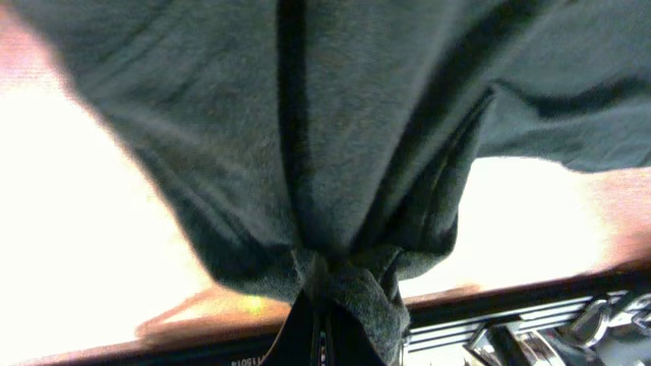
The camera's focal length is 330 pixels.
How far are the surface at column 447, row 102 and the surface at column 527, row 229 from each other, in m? 0.169 metres
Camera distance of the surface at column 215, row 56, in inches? 5.2 inches
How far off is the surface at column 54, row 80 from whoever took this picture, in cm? 13.4 centimetres
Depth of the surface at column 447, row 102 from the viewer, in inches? 6.5 inches
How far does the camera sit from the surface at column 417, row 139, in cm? 17.2 centimetres
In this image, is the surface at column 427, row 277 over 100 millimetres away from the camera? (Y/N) Y
